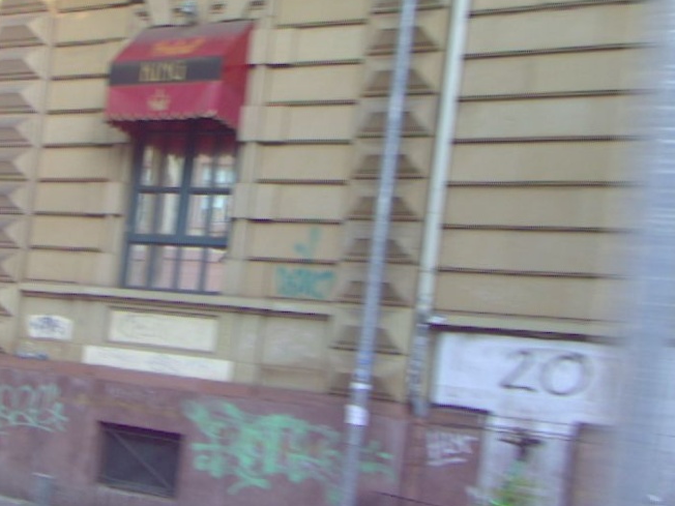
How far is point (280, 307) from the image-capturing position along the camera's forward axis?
28.1 feet

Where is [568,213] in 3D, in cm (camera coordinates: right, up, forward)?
(164, 25, 798)

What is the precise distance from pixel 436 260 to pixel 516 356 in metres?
0.94

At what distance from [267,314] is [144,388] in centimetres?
126

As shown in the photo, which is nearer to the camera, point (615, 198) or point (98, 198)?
point (615, 198)

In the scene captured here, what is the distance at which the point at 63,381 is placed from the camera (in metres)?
9.09

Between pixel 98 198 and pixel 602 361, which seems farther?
pixel 98 198

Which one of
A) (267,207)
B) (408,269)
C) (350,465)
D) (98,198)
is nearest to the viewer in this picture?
(350,465)

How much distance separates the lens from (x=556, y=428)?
25.3 ft

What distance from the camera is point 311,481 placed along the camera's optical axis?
26.5 ft

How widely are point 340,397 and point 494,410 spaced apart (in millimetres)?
1183

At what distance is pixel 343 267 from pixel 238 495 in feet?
6.49

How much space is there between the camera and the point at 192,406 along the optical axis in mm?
8567

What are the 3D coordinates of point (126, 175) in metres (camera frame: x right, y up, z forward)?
(-1.95, 0.70, 9.44)

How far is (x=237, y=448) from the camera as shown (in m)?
8.36

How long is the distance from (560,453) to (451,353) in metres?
1.09

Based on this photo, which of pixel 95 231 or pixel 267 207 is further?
pixel 95 231

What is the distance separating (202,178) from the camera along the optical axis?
920 centimetres

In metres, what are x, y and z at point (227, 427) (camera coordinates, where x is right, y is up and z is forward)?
(-0.91, -1.39, 8.41)

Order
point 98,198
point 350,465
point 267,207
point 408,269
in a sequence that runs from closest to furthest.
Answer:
point 350,465
point 408,269
point 267,207
point 98,198

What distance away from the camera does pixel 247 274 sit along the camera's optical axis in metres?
8.76

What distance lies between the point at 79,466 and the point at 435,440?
3230 millimetres

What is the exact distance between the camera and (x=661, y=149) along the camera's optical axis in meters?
2.09
